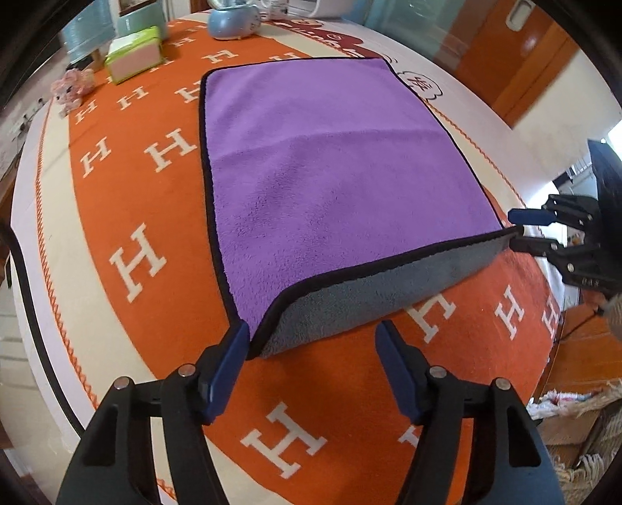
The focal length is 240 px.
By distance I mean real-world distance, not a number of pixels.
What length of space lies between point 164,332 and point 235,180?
12.8 cm

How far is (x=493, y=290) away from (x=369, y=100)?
255mm

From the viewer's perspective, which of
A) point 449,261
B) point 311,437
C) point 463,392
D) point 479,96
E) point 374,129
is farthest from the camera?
point 479,96

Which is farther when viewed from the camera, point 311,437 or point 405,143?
point 405,143

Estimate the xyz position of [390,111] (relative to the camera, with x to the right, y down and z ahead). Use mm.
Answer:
(96, -182, 233)

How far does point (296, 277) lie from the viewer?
161 millimetres

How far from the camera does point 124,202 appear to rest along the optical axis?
0.164 m

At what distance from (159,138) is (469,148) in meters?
0.385

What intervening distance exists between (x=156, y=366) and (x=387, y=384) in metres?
0.166

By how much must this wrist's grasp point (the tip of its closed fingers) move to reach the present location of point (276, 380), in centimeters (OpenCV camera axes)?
(-2.2, 4.3, 1.3)

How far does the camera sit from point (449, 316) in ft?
0.567

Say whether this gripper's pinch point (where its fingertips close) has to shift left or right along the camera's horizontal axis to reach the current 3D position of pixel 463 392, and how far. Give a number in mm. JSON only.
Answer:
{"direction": "right", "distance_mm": 54}

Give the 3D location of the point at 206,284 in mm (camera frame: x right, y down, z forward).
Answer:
(-72, 15, 156)

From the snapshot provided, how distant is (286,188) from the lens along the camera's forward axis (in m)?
0.180

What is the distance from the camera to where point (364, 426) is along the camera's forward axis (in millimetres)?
140

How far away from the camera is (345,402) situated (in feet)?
0.473

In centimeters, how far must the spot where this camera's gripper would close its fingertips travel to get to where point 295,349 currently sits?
3.2

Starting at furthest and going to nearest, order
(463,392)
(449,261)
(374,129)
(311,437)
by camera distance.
(374,129) > (449,261) > (311,437) > (463,392)

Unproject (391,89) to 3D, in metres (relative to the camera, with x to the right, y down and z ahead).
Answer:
(0.112, -0.239, 0.252)

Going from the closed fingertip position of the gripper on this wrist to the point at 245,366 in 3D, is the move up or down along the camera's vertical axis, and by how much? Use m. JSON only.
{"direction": "down", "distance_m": 0.034}

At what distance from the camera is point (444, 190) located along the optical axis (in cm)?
20.7

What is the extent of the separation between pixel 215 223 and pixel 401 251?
14.3 centimetres

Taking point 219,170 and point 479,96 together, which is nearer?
point 219,170

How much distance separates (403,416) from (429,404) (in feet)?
0.362

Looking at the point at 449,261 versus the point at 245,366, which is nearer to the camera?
the point at 245,366

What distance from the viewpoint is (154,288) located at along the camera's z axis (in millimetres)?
149

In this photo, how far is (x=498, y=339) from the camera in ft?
0.566
